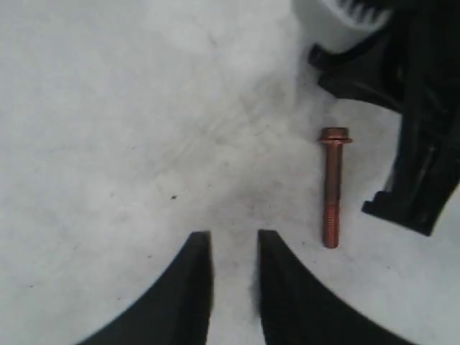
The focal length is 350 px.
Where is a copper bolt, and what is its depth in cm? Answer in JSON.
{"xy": [332, 188], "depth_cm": 23.6}
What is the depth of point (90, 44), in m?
0.20
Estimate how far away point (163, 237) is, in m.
0.21
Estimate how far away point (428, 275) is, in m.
0.26
